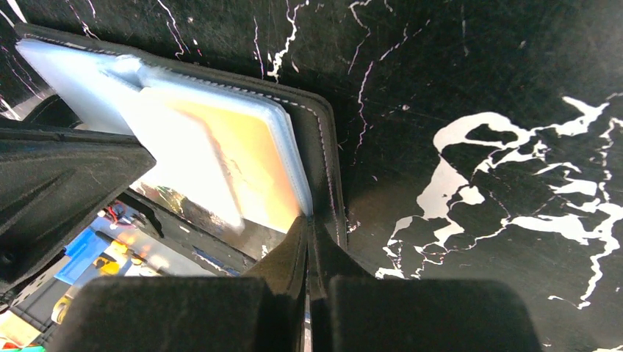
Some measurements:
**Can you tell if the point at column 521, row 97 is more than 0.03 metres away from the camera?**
yes

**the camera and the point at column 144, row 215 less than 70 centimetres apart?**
yes

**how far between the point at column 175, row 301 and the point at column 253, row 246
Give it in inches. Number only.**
8.4

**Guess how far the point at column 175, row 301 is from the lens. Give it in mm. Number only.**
32

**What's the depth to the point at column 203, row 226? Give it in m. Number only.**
0.263

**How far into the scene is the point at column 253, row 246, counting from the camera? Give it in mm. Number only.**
241

